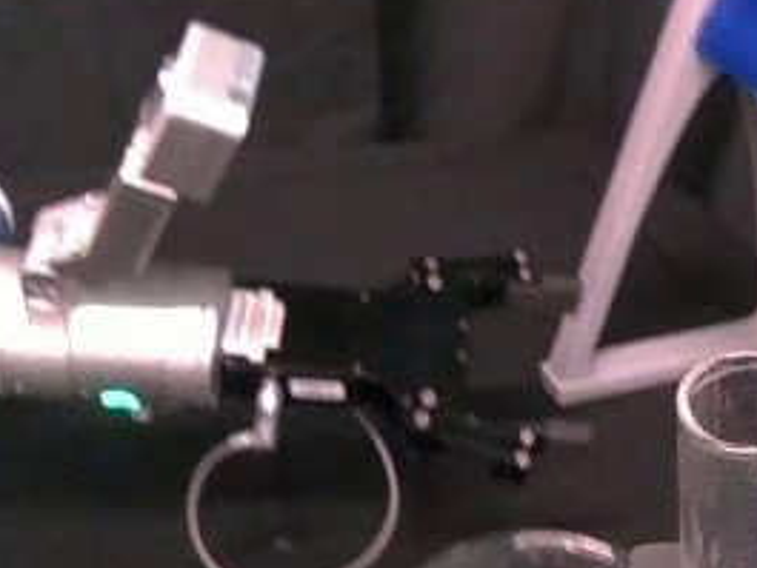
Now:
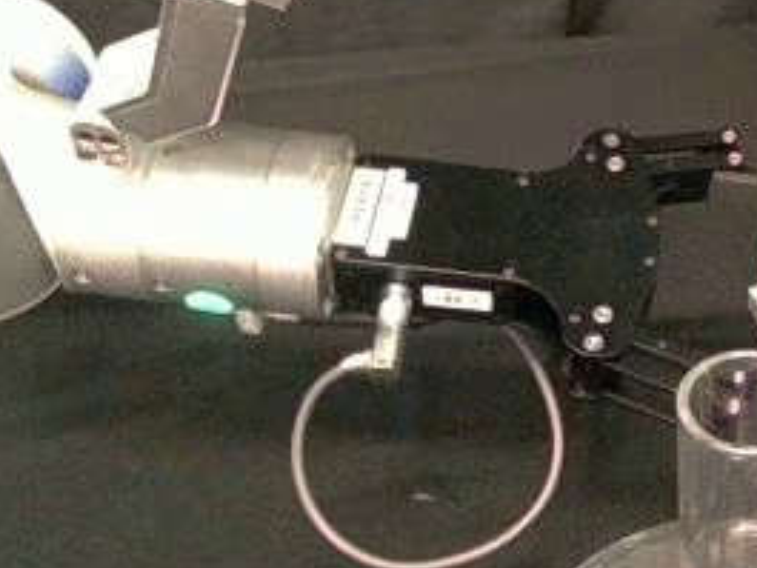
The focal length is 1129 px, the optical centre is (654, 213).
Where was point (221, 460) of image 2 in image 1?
[110, 526]
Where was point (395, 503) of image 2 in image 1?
[263, 548]
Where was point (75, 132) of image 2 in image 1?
[25, 278]
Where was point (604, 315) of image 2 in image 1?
[429, 398]
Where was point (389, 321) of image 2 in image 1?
[266, 409]
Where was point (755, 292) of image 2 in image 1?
[546, 367]
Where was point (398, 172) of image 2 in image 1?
[267, 293]
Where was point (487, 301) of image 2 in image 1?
[340, 391]
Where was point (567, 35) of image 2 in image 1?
[382, 141]
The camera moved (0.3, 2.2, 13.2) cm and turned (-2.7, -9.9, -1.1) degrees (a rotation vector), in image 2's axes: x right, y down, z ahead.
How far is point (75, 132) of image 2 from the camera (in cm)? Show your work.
In image 1: (25, 278)
Lens distortion: small
With the camera's turn undone = (25, 278) rotated by (2.7, 9.9, 1.1) degrees = (260, 212)
Shift in x = 260 - 75 = 185 px
Pixels from centre = 260 - 654 = -394 px
Depth = (focal length * move right - pixels from centre * move ahead) / shift = (1129 * 0.3 - (-394) * 13.2) / 185 = (338.7 - (-5200.8)) / 185 = 5539.5 / 185 = 29.9 cm
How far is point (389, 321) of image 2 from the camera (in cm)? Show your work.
In image 1: (266, 409)
Lens distortion: small
With the camera's turn undone = (266, 409) rotated by (2.7, 9.9, 1.1) degrees = (473, 342)
Shift in x = 473 - 389 = 84 px
Pixels from centre = 473 - 654 = -181 px
Depth = (focal length * move right - pixels from centre * move ahead) / shift = (1129 * 0.3 - (-181) * 13.2) / 84 = (338.7 - (-2389.2)) / 84 = 2727.9 / 84 = 32.5 cm
